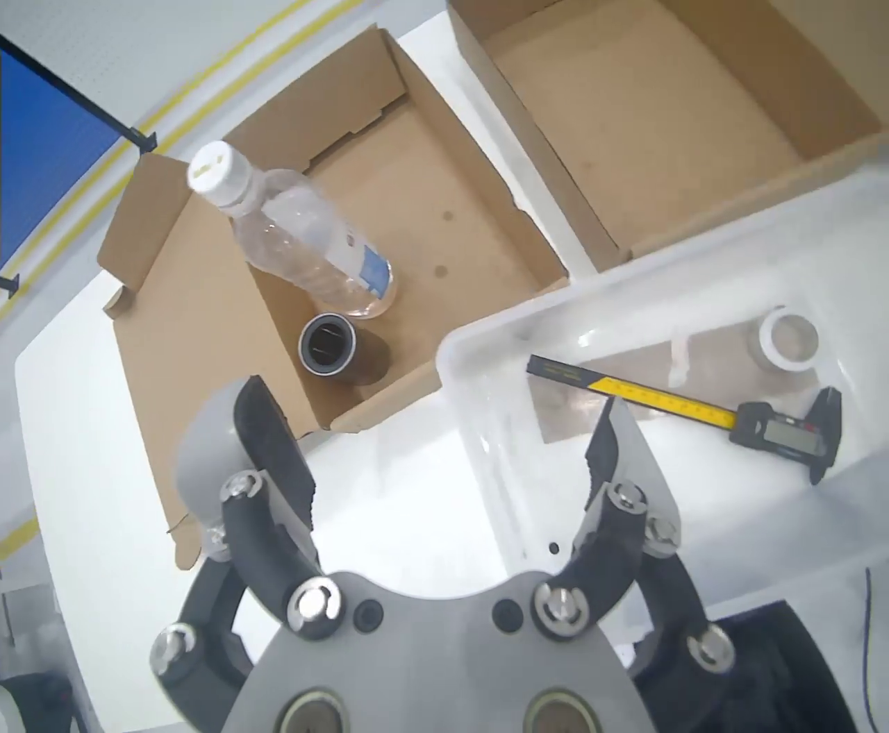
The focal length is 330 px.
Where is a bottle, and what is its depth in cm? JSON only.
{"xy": [292, 232], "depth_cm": 19.8}
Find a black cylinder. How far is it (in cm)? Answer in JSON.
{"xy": [341, 359], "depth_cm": 25.6}
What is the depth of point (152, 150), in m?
1.748
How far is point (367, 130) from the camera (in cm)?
35.6
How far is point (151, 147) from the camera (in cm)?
177.6
